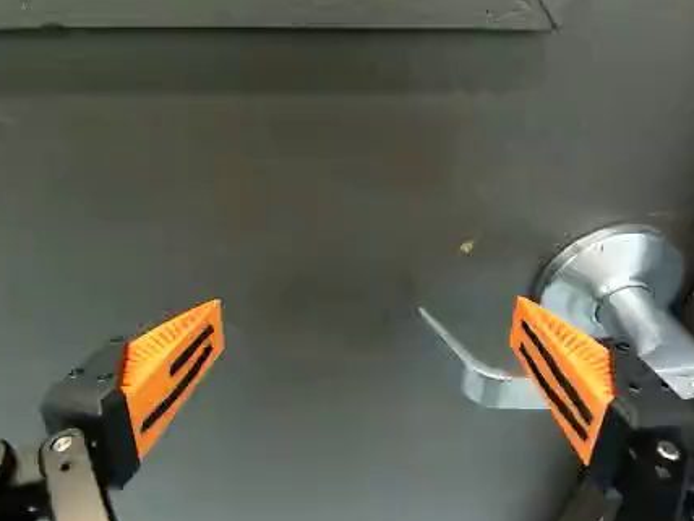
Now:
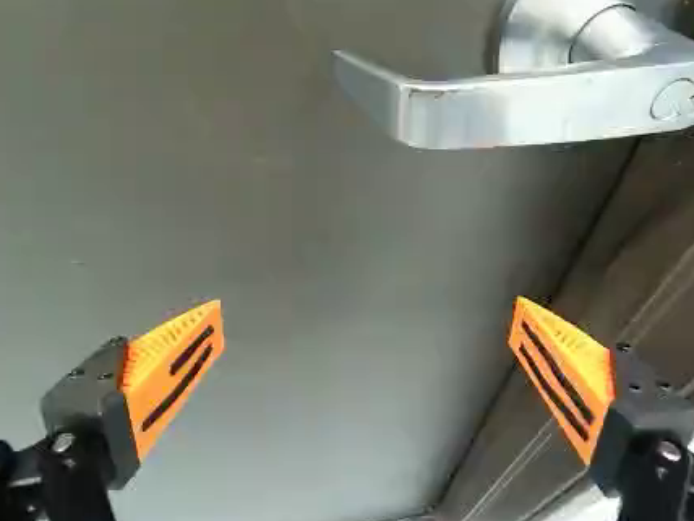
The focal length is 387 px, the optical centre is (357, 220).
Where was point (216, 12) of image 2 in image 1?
[353, 265]
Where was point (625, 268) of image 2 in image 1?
hidden
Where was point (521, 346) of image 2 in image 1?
on the gripper
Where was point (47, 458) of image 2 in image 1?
on the gripper
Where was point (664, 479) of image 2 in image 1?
on the gripper
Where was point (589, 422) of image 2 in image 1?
on the gripper
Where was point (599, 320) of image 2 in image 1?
hidden
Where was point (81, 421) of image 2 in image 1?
on the gripper
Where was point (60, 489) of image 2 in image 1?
on the gripper
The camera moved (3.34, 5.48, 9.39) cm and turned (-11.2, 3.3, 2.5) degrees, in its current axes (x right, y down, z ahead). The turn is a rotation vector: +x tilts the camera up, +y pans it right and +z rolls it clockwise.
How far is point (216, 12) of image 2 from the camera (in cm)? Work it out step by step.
In image 1: (353, 265)
Lens distortion: small
Without the rotation = (353, 265) rotated by (11.2, -3.3, -2.5) degrees = (331, 190)
Shift in y = 190 − 12 = 178 px
Pixels from centre = 190 − 220 = -30 px
Depth = (focal length × move down − pixels from centre × move ahead) / shift = (387 × 5.48 − (-30) × 9.39) / 178 = (2120.76 − (-281.7)) / 178 = 2402.46 / 178 = 13.5 cm
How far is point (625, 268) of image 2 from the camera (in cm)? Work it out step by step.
In image 1: hidden, so can't triangulate
Depth by eye ≈ 24.6 cm
